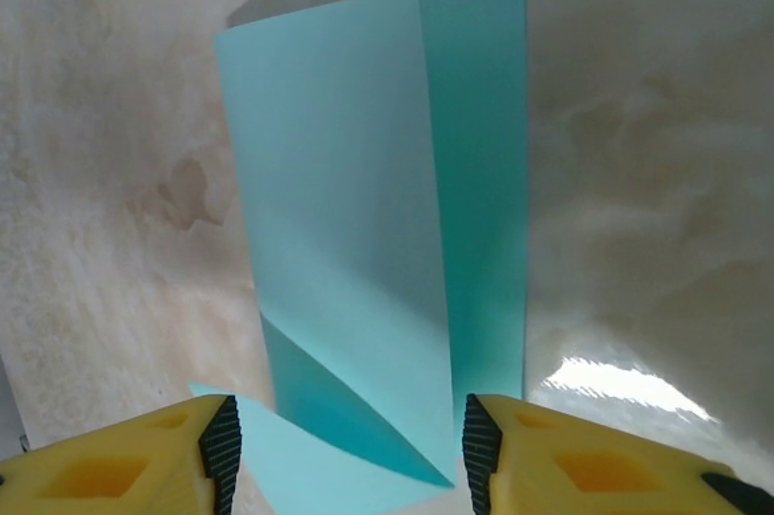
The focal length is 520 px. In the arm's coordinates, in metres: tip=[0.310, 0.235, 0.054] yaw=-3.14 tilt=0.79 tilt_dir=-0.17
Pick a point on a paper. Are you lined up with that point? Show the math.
Paper: pixel (377, 106)
Spot straight below the gripper: (479, 330)
Offset right in the image ≈ -0.030 m
Offset up in the image ≈ 0.049 m
Image right, in the arm's axes = (cos(yaw), sin(yaw)) = (cos(-3.14), sin(-3.14)) = (-1.000, -0.002)
Image up, in the arm's axes = (-sin(yaw), cos(yaw)) = (0.002, -1.000)
Move = offset right × image right + offset up × image up = -0.030 × (-1.000, -0.002) + 0.049 × (0.002, -1.000) = (0.030, -0.049) m
New position = tip + move = (0.310, 0.235) + (0.030, -0.049) = (0.340, 0.186) m
Length of the move = √(0.030² + (-0.049)²) = 0.057 m
Lined up (within 0.02 m)? 0.057 ≥ 0.02, so no
